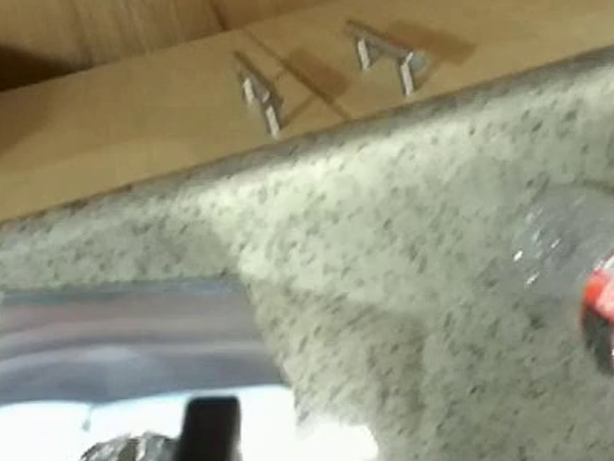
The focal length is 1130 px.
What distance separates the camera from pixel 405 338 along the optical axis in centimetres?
57.1

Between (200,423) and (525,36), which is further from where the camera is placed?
(525,36)

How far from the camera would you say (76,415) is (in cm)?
41.2

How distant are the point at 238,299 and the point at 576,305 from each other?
0.150 meters

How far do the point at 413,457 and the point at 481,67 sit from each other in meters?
0.302

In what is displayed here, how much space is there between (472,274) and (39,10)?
882mm

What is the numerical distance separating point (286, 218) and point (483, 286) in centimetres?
10.8

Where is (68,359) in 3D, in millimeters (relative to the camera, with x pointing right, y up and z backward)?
(-94, -51, -448)

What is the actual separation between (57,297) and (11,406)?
4.48 inches

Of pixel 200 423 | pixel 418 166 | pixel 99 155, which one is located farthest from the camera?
pixel 99 155

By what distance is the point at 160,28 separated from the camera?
4.424 ft

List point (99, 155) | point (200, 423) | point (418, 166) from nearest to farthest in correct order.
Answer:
point (200, 423), point (418, 166), point (99, 155)

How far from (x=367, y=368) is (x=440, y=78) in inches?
10.74

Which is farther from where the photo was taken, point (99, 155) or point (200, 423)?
point (99, 155)

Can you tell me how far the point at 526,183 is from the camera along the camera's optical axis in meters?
0.564

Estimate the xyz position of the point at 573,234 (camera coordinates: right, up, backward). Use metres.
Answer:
(0.120, -0.002, -0.511)

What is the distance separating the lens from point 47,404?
41.0 centimetres

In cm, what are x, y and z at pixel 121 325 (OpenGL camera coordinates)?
(-7.8, -4.0, -47.9)

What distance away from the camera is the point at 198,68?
1101mm

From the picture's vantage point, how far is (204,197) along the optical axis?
541 mm

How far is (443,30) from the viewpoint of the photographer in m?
0.962

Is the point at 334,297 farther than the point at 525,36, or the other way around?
the point at 525,36

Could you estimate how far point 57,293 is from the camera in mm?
524
